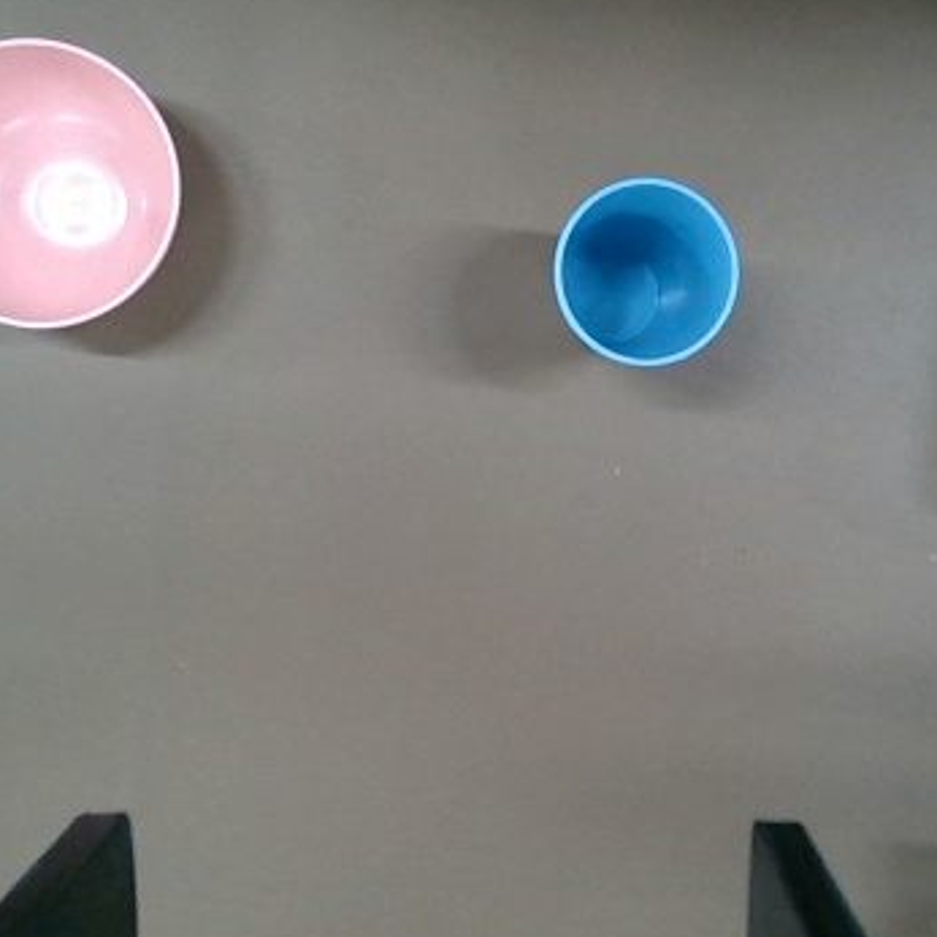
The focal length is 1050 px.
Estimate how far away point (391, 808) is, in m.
0.581
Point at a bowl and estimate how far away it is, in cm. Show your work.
Pixel: (31, 153)
Endpoints: (33, 39), (33, 326)
Span in pixels = 326 - 39 = 287 px
True span ≈ 13.5 cm
Distance from the camera = focal length · true span / span in pixels = 1050 · 13.5 / 287 = 49.4 cm
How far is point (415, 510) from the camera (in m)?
0.570
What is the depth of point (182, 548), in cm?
56.2
